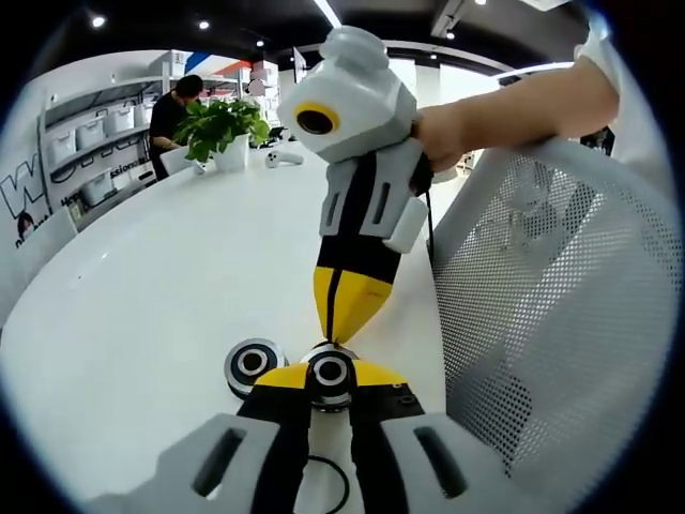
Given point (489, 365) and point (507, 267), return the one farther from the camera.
point (507, 267)

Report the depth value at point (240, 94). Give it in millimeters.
2636

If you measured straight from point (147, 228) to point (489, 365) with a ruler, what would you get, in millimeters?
598

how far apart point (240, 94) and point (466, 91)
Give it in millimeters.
4952

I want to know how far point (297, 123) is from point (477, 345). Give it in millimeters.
206

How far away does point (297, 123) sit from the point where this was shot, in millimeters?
119

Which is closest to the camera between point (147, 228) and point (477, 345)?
point (477, 345)

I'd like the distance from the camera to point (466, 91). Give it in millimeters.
3641

